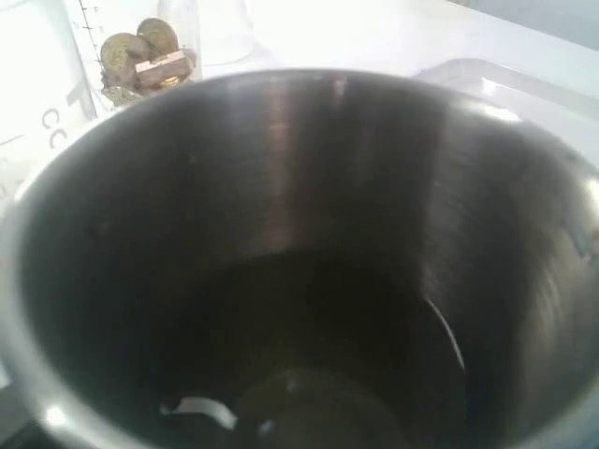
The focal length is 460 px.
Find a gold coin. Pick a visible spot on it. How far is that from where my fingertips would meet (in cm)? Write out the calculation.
Where the fingertips would meet: pixel (304, 334), depth ≈ 12.0 cm
Gold coin: pixel (154, 30), depth ≈ 30.7 cm
Forward = object depth - fingertip depth = 30.7 - 12.0 = 18.7 cm
Right of the fingertips ≈ -9.6 cm
Down from the fingertips ≈ -14.9 cm
Total distance = √(forward² + right² + down²) = √(18.7² + (-9.6)² + (-14.9)²) = 25.8 cm
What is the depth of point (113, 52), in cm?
29.9
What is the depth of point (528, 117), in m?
0.35
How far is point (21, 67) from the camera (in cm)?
12.9
